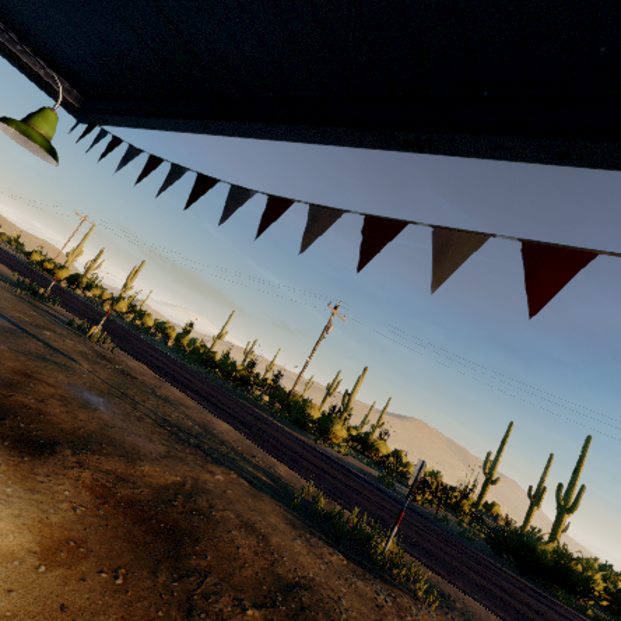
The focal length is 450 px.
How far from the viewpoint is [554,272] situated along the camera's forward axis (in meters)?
2.11

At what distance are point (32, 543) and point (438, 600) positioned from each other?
602cm

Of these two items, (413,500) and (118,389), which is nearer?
(118,389)

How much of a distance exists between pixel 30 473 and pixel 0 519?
976 mm

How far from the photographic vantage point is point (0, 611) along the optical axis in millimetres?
2897

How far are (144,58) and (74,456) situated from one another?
463 centimetres

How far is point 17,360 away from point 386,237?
27.1 feet

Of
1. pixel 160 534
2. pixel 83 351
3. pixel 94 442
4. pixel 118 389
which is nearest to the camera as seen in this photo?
pixel 160 534

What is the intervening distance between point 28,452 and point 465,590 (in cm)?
810

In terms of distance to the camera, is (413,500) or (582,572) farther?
(413,500)

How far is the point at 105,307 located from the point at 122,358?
28.3 metres

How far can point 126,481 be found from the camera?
223 inches

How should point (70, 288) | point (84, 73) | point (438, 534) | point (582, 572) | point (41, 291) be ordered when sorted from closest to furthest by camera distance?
1. point (84, 73)
2. point (438, 534)
3. point (582, 572)
4. point (41, 291)
5. point (70, 288)

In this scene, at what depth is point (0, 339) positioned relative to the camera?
30.2 ft

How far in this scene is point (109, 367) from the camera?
12423 mm

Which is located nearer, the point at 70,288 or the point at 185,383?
the point at 185,383

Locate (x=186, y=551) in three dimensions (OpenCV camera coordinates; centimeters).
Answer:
(-127, 243, 480)

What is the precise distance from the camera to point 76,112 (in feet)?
21.2

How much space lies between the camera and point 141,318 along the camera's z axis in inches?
1857

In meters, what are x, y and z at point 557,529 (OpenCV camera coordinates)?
(19.69, 17.19, 37.42)

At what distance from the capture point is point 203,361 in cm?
3328

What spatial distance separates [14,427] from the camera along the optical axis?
214 inches

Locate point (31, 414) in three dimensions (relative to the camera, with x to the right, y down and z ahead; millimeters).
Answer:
(-3756, 1363, 6153)
